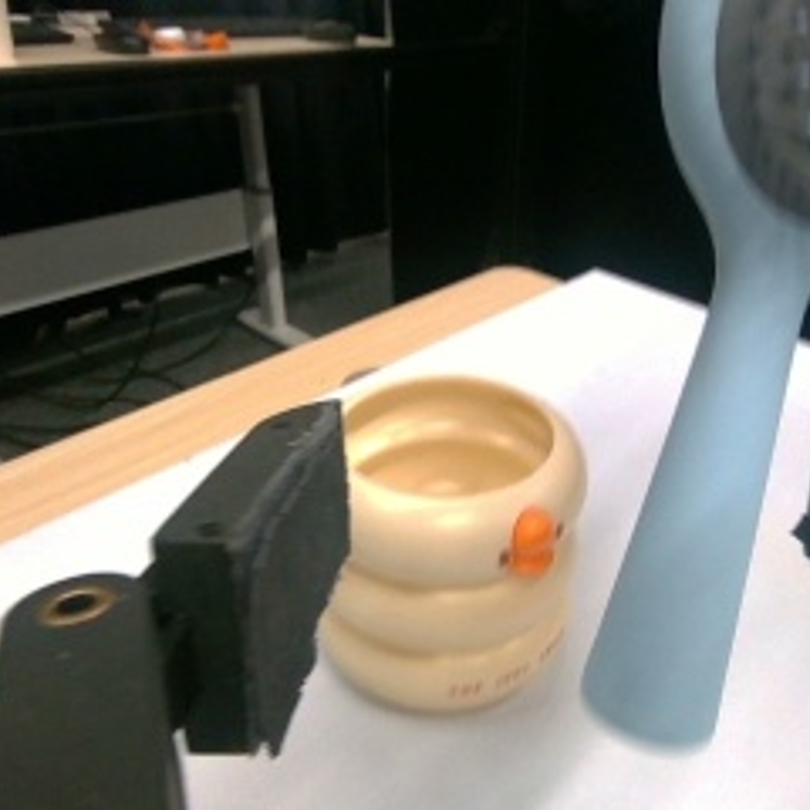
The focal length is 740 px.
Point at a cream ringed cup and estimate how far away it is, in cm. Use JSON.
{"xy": [453, 541], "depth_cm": 23.0}
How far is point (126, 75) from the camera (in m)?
1.02
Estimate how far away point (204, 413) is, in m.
0.48
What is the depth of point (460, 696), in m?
0.27
